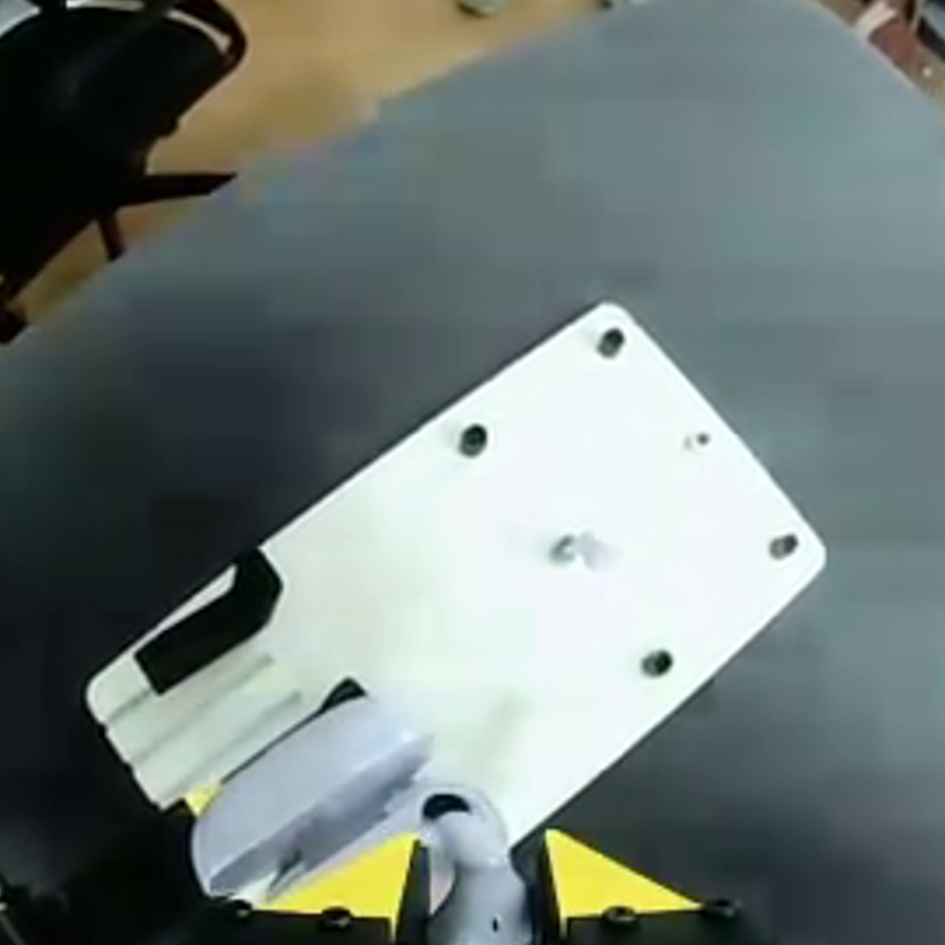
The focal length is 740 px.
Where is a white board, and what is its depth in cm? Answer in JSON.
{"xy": [442, 586], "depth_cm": 30.1}
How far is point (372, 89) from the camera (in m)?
1.272
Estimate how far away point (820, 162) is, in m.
0.382
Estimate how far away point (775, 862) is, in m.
0.299
